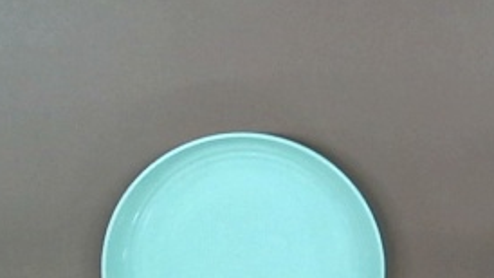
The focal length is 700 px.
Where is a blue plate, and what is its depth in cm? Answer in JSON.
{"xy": [244, 264], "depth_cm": 50.8}
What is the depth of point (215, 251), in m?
0.51
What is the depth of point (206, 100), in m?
0.50
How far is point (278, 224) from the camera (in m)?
0.50
